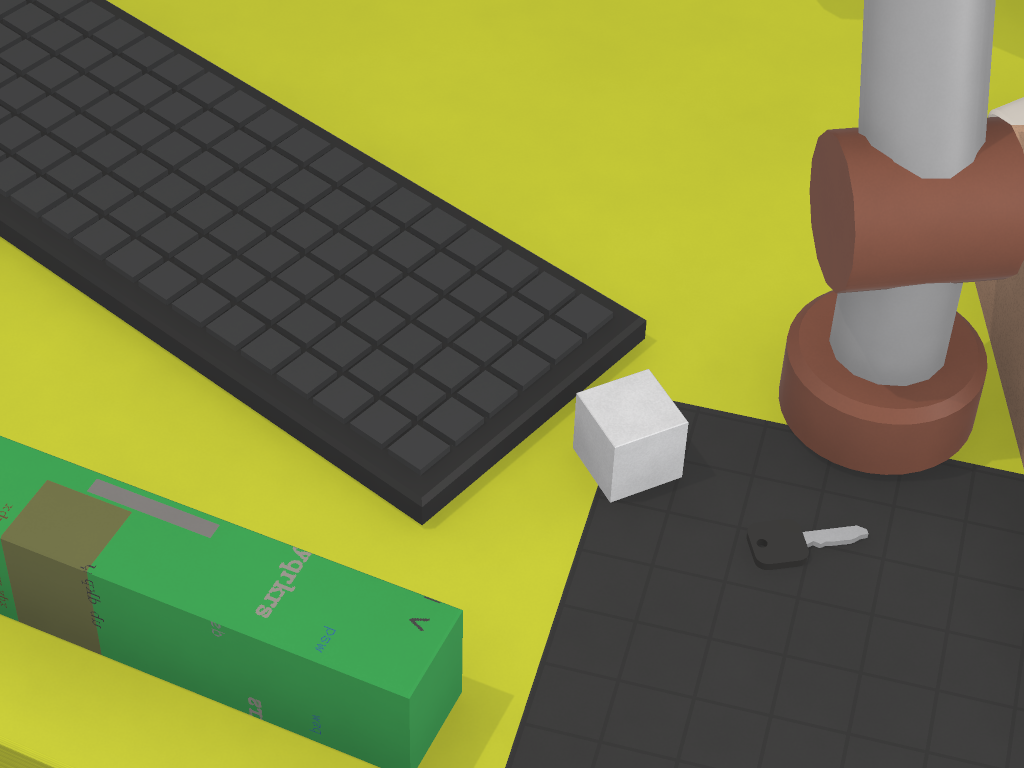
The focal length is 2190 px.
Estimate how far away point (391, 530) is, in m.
0.790
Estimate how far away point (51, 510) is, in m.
0.733
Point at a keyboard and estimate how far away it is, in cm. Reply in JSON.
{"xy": [285, 257], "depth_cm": 86.6}
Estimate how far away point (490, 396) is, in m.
0.815
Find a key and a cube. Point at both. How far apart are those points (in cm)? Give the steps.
Key: pixel (793, 542), depth ~ 78.6 cm
Cube: pixel (629, 435), depth ~ 78.4 cm
Difference across the image ~ 7.0 cm
Depth difference = 78.6 - 78.4 = 0.2 cm
Total distance = sqrt(difference across the image**2 + depth difference**2) = sqrt(7.0**2 + 0.2**2) = 7.0 cm
